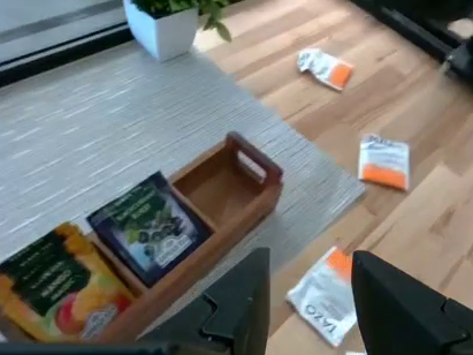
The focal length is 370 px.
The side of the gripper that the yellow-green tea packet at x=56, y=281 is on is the left.
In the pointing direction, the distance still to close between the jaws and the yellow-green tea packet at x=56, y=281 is 0.134m.
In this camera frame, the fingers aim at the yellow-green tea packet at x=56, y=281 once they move down.
